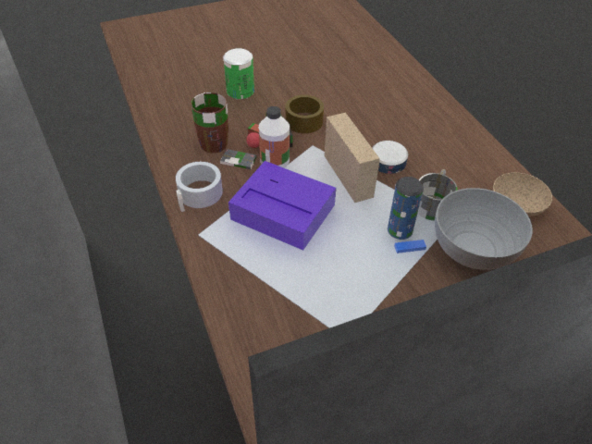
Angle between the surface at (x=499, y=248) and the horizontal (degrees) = 36
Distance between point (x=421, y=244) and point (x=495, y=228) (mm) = 157
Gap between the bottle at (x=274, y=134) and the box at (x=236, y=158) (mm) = 11
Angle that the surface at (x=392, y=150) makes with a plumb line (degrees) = 90
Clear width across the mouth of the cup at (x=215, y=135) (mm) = 77
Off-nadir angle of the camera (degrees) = 42
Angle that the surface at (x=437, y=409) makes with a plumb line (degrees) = 0
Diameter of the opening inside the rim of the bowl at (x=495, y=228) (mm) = 173
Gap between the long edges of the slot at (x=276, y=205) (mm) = 33
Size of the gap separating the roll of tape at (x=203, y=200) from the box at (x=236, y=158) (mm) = 53
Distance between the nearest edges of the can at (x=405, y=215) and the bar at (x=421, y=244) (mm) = 11
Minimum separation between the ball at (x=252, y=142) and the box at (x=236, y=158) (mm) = 22
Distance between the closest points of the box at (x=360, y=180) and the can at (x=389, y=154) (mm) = 42
